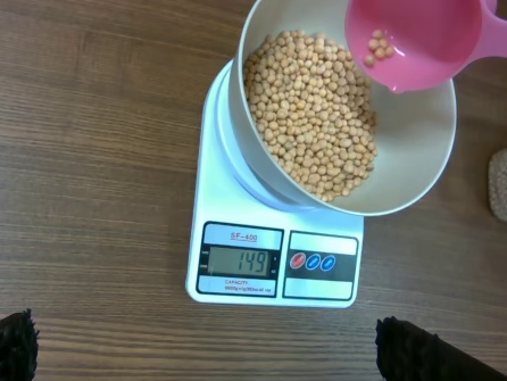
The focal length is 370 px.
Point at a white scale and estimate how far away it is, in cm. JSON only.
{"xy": [274, 248], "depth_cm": 29.6}
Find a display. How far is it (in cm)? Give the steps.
Location: (246, 262)
Edge pixels: (209, 260), (268, 263)
Size in pixels = sqrt((268 - 209)^2 + (263 - 260)^2) = 59 px
Actual size ≈ 4.8 cm
Depth = focal length * actual size / size in pixels = 370 * 4.8 / 59 = 30.1 cm
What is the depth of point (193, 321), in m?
0.289
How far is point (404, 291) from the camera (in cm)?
35.5
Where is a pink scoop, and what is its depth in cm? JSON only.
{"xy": [443, 33], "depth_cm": 19.9}
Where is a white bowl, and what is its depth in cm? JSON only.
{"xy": [417, 114], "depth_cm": 28.1}
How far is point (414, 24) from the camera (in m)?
0.209
